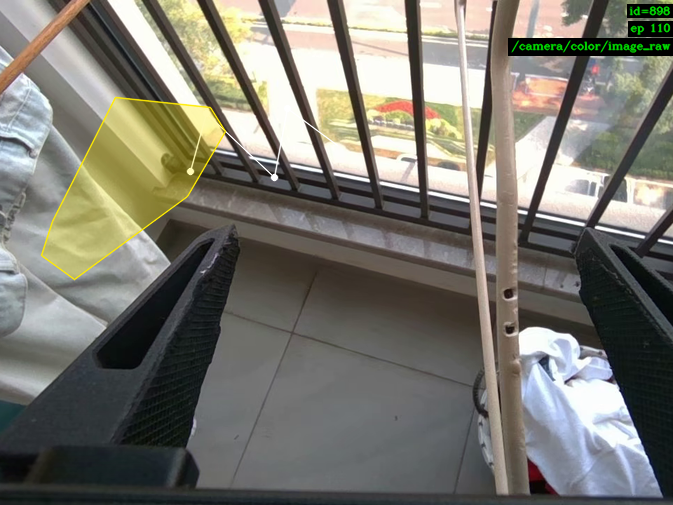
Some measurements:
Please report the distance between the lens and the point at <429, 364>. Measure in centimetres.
137 centimetres.
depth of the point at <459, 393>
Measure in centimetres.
132 centimetres.
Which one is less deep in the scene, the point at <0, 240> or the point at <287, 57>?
The point at <0, 240>.
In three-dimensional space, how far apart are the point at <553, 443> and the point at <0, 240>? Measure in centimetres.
96 centimetres.
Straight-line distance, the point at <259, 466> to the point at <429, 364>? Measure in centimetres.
59 centimetres.
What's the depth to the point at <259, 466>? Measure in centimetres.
137 centimetres.
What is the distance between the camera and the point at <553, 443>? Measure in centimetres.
88 centimetres.
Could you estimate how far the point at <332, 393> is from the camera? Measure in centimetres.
140 centimetres.
